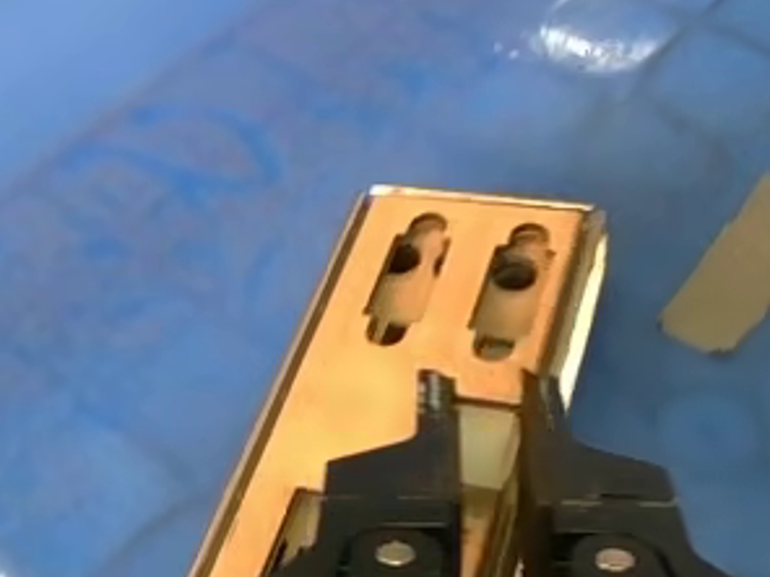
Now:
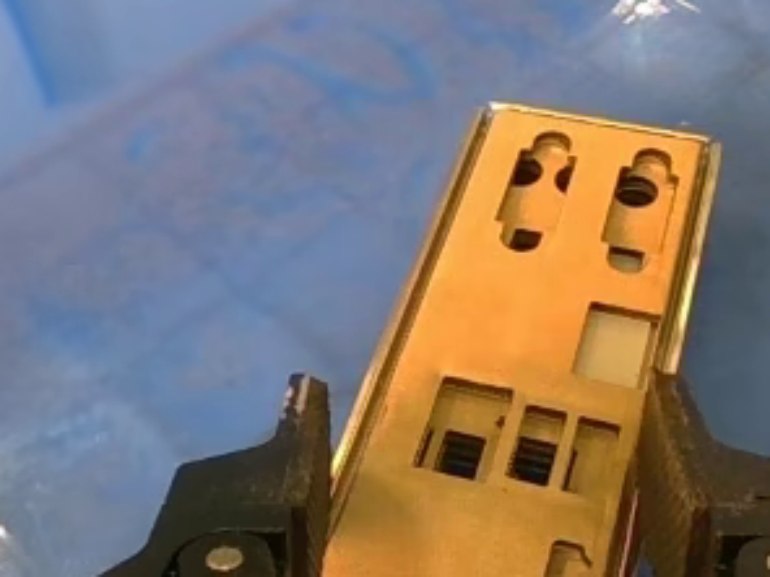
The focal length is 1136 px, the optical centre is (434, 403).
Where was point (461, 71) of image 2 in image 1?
[309, 149]
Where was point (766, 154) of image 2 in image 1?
[611, 207]
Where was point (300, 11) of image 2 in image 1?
[144, 101]
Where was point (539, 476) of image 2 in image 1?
out of view
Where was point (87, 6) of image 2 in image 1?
out of view
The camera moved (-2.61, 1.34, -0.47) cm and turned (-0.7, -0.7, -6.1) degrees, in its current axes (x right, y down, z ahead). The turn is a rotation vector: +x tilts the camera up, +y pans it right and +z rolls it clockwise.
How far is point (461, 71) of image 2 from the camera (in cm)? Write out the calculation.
In image 1: (309, 149)
Lens distortion: small
With the camera's turn undone = (309, 149) rotated by (0.7, 0.7, 6.1) degrees = (351, 124)
Shift in x = 351 - 461 = -110 px
Pixels from centre = 351 - 434 = -83 px
Depth = (focal length * move right - pixels from centre * move ahead) / shift = (1136 * (-2.61) - (-83) * (-0.47)) / (-110) = (-2964.96 - 39.01) / (-110) = -3003.97 / (-110) = 27.3 cm
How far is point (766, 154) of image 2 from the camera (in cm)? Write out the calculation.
In image 1: (611, 207)
Lens distortion: small
With the camera's turn undone = (611, 207) rotated by (0.7, 0.7, 6.1) degrees = (646, 213)
Shift in x = 646 - 766 = -120 px
Pixels from centre = 646 - 434 = 212 px
Depth = (focal length * move right - pixels from centre * move ahead) / shift = (1136 * (-2.61) - 212 * (-0.47)) / (-120) = (-2964.96 - (-99.64)) / (-120) = -2865.32 / (-120) = 23.9 cm
